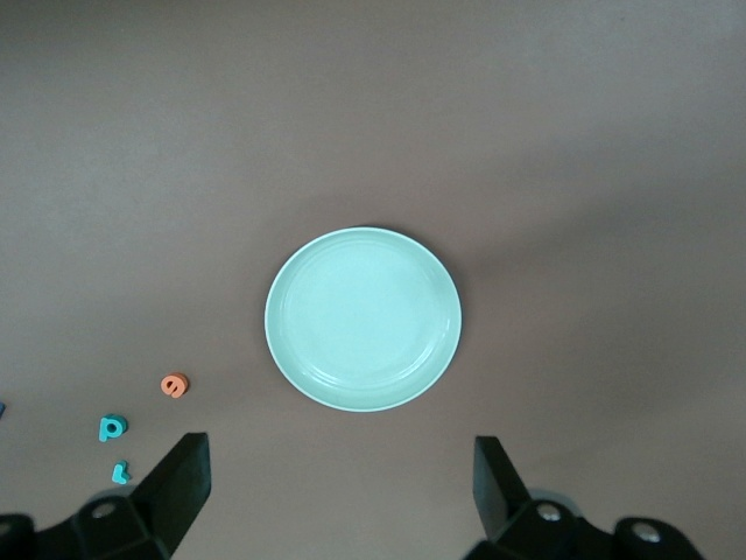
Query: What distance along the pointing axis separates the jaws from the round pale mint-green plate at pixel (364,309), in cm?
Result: Roughly 31.2 cm
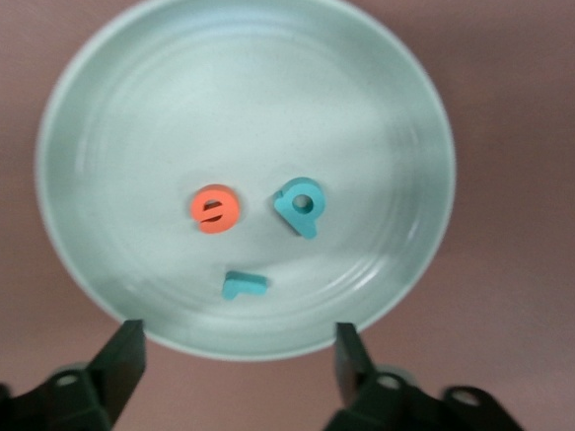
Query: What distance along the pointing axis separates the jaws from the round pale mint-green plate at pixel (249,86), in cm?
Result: Roughly 3.2 cm
